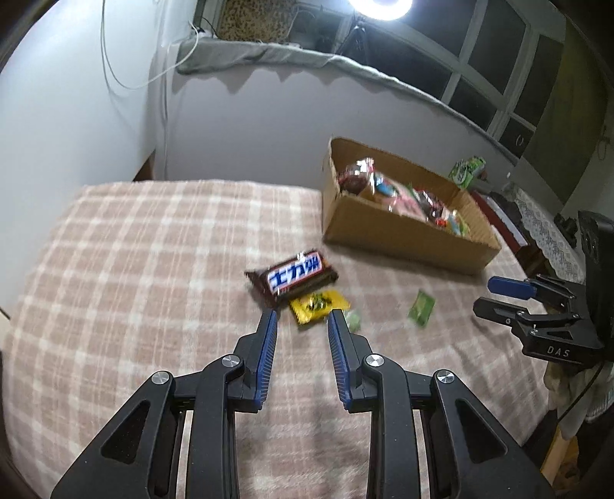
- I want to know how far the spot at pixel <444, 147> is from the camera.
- 72.2 centimetres.
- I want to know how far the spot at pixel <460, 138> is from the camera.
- 69.3 centimetres.
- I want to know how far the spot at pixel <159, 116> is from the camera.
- 48.7 centimetres.
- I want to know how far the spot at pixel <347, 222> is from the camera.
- 22.7 centimetres.
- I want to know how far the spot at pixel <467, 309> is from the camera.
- 24.0 centimetres.
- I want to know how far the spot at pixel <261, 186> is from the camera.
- 29.6 centimetres.
